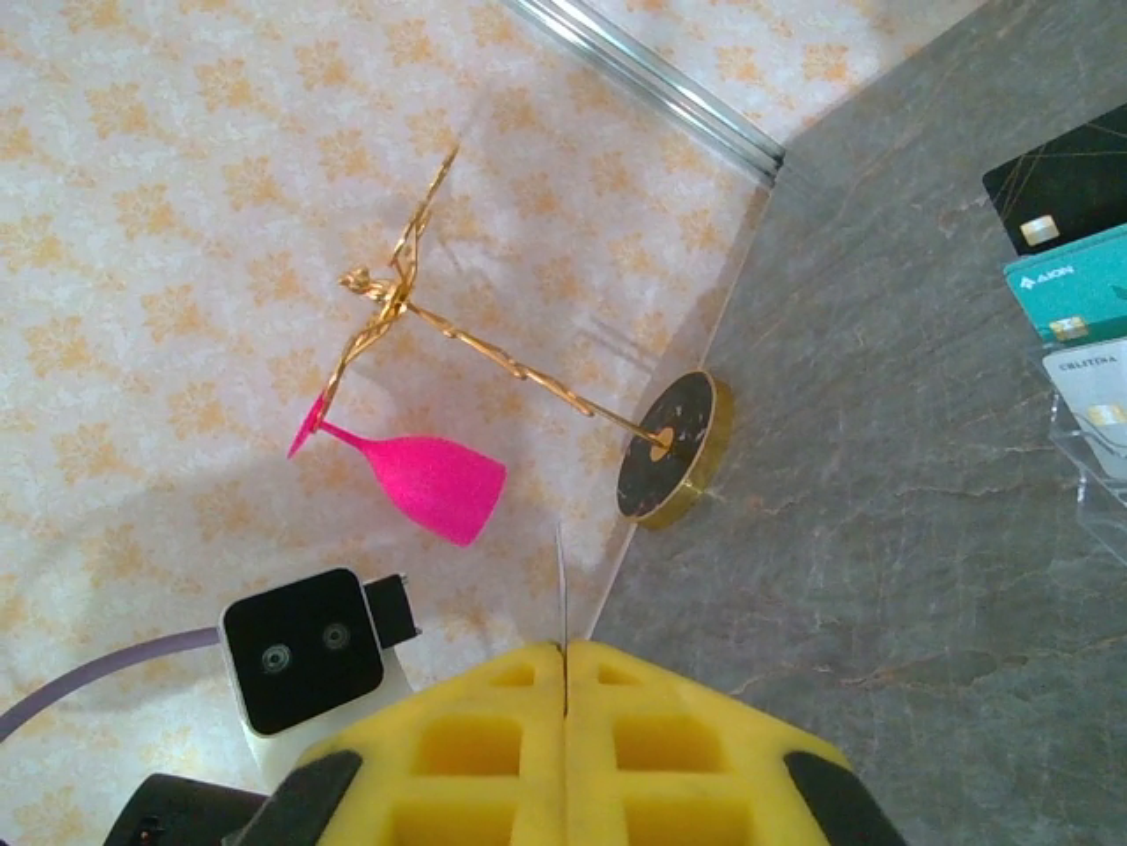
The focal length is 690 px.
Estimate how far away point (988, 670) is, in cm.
28.7
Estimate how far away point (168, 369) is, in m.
0.62
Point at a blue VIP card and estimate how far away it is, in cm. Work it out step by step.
Pixel: (1069, 289)
Edges: (1064, 246), (1096, 340)
Size in the image = √((1096 - 1064)² + (340 - 246)²) = 99 px
Physical size ≈ 3.5 cm
Distance = focal length · physical size / size in the image = 690 · 3.5 / 99 = 24.4 cm
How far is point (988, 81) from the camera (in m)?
0.48
